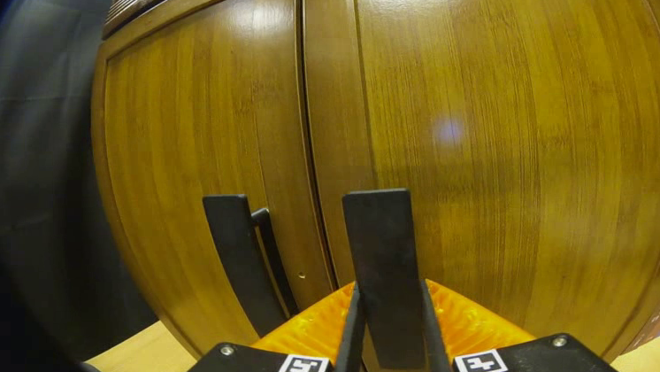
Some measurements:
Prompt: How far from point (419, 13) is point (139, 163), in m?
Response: ~0.271 m

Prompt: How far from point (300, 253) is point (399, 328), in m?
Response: ~0.083 m

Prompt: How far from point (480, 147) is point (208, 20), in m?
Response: ~0.219 m

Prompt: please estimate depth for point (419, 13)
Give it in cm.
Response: ~12.6 cm

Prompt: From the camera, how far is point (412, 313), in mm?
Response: ~134 mm

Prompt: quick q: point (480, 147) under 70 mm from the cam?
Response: no

